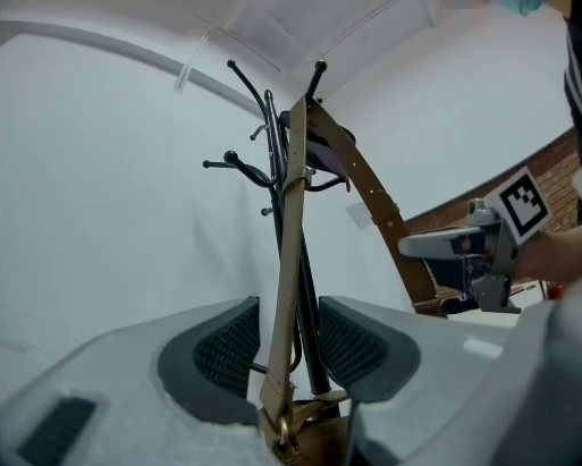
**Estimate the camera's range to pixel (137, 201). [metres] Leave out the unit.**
0.361

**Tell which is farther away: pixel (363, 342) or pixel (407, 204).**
pixel (407, 204)

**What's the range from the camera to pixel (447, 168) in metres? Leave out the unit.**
1.024

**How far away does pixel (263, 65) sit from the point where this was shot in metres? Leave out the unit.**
1.177

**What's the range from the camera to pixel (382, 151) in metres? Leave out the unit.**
1.357

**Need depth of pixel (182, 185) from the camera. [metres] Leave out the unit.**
0.469

